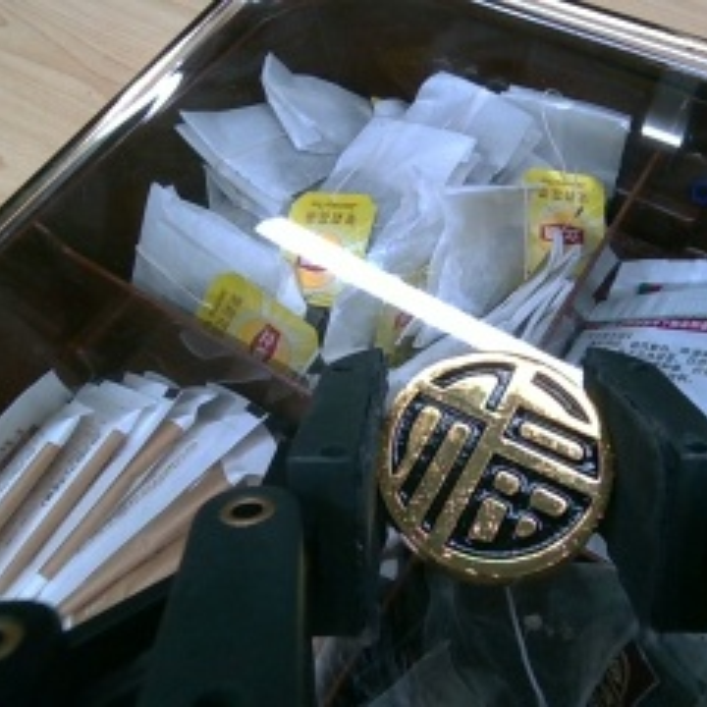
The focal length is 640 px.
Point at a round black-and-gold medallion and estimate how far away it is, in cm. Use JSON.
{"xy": [493, 458], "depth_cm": 8.8}
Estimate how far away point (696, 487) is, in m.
0.071
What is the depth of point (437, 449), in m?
0.088
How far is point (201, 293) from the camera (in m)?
0.168
